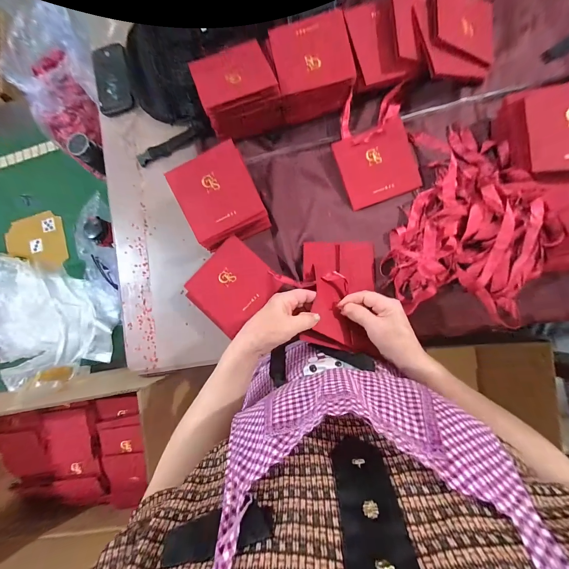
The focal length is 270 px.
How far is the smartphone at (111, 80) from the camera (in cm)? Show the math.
Opposite edges: (106, 45), (120, 115)
True size across the view ≈ 16.3 cm
Apparent size = √((120 − 106)² + (115 − 45)²) = 71 px
Distance from the camera = focal length × true size / apparent size = 270 × 16.3 / 71 = 62.0 cm
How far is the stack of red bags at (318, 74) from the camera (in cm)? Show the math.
Opposite edges: (302, 19), (324, 114)
True size across the view ≈ 19.0 cm
Apparent size = √((324 − 302)² + (114 − 19)²) = 98 px
Distance from the camera = focal length × true size / apparent size = 270 × 19.0 / 98 = 52.3 cm
